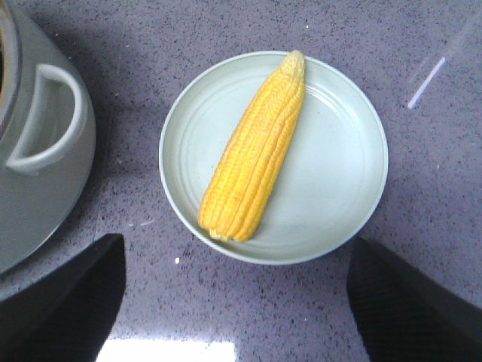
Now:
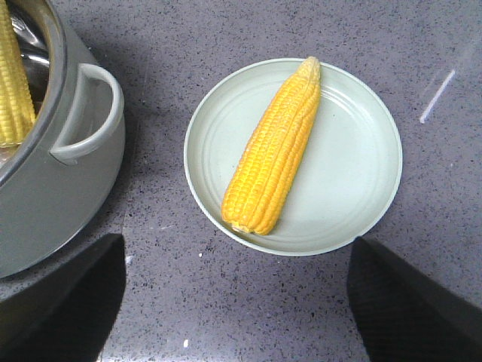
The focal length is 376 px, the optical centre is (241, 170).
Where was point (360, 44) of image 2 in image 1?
[348, 34]
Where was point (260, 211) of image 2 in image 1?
[238, 220]
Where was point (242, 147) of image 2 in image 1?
[221, 146]
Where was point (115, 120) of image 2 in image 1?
[79, 127]
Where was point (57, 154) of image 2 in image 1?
[15, 167]
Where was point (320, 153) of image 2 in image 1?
[303, 153]
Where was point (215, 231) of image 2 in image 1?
[193, 235]
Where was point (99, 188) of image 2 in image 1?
[67, 194]
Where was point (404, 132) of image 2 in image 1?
[391, 131]
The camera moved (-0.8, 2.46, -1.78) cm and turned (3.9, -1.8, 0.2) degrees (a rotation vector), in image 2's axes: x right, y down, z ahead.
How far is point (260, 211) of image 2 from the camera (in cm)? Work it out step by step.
Match in image 1: (238, 220)
Lens distortion: small
Corrected for the turn = (238, 220) rotated by (-3.9, 1.8, -0.2) degrees = (250, 246)
Disparity in y = 246 - 211 = 35 px
Pixels from centre = 246 - 170 = 76 px
Depth = (focal length · move down - pixels from centre · move ahead) / disparity = (376 · 2.46 - 76 · (-1.78)) / 35 = (924.96 - (-135.28)) / 35 = 1060.24 / 35 = 30.3 cm
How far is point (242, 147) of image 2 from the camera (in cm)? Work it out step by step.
Match in image 1: (221, 146)
Lens distortion: small
Corrected for the turn = (221, 146) rotated by (-3.9, 1.8, -0.2) degrees = (233, 172)
Disparity in y = 172 - 147 = 25 px
Pixels from centre = 172 - 170 = 2 px
Depth = (focal length · move down - pixels from centre · move ahead) / disparity = (376 · 2.46 - 2 · (-1.78)) / 25 = (924.96 - (-3.56)) / 25 = 928.52 / 25 = 37.1 cm
